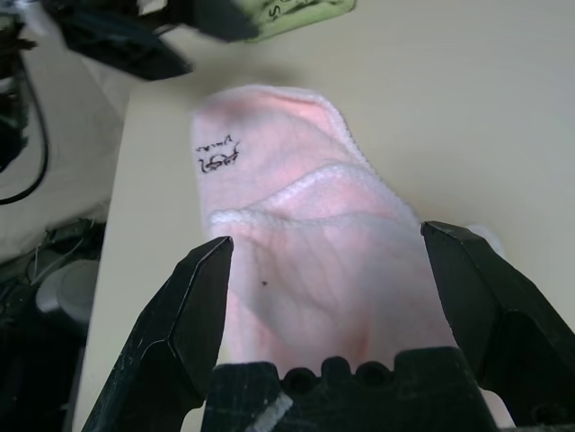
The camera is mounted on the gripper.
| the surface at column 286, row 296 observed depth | 19.2cm. |
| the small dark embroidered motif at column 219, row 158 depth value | 27.4cm. |
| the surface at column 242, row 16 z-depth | 23.2cm. |
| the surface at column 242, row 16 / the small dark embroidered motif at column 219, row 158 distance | 10.0cm. |
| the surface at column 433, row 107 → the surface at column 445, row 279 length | 20.7cm. |
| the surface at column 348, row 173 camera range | 22.9cm. |
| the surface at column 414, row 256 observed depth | 19.1cm. |
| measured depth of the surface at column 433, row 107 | 27.5cm. |
